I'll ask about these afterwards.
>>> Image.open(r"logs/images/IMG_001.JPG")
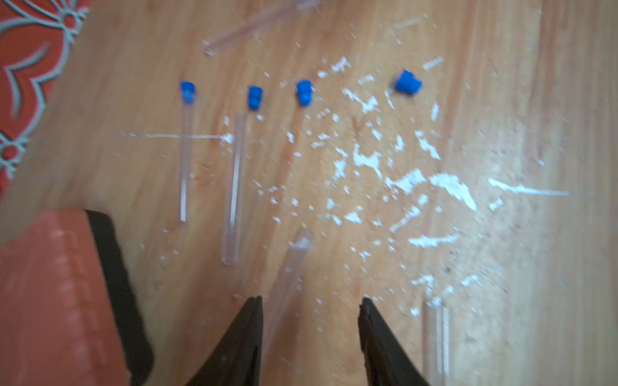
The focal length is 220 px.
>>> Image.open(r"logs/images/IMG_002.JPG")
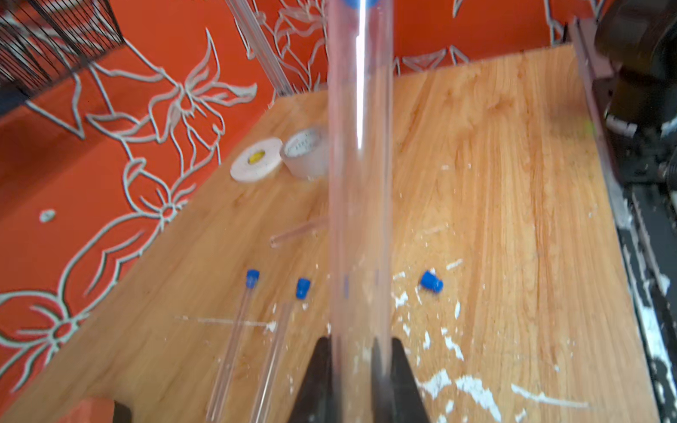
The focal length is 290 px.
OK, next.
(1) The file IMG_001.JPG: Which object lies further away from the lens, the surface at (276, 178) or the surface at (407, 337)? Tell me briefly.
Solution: Looks like the surface at (276, 178).
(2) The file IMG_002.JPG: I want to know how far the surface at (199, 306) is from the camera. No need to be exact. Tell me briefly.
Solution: Estimated at 43 centimetres.
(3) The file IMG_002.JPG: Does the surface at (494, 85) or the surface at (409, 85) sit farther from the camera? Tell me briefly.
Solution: the surface at (409, 85)
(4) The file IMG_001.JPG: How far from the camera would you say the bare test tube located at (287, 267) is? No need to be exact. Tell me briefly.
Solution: Roughly 20 centimetres.
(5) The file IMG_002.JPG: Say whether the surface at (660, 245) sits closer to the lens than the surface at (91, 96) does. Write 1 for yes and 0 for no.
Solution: 1
